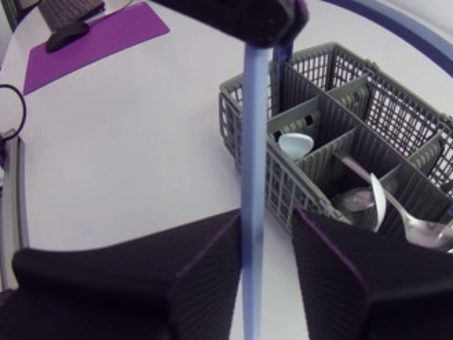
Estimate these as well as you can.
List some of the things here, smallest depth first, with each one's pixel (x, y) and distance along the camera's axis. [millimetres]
black computer mouse: [69, 33]; 603 mm
purple mouse pad: [130, 26]; 650 mm

